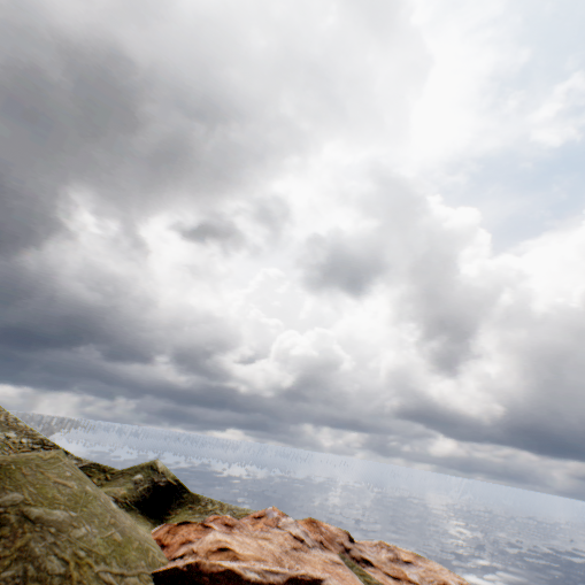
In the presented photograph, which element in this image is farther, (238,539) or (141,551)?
(238,539)

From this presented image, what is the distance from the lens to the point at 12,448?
1681 inches

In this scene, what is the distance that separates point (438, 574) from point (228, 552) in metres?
30.2

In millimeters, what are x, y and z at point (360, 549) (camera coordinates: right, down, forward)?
(7126, 26691, 37998)

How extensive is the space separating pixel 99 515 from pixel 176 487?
21018 millimetres

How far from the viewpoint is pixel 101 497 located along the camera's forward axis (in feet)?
76.8

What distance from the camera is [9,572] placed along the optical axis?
51.2 ft

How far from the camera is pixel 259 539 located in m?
28.2

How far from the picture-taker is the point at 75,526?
1925 cm

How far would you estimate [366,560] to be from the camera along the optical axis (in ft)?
121

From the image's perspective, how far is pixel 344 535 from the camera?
38.0 m

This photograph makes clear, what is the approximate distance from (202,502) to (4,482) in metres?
24.0

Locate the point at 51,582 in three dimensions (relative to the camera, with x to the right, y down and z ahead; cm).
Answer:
(-1028, 1243, 1614)

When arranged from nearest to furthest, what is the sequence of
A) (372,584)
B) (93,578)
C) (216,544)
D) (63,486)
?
1. (93,578)
2. (63,486)
3. (216,544)
4. (372,584)

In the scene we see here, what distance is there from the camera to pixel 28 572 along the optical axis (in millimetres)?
15946

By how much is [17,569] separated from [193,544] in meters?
10.9

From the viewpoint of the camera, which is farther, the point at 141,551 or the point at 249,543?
the point at 249,543

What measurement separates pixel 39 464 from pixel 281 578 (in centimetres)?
1534

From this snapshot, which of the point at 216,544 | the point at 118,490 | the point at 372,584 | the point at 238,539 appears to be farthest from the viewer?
the point at 118,490

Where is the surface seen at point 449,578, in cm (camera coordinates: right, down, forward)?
(1725, 3122, 3973)

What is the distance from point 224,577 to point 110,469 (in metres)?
28.7

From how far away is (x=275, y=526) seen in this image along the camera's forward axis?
31.3 m

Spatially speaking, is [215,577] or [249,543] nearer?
[215,577]
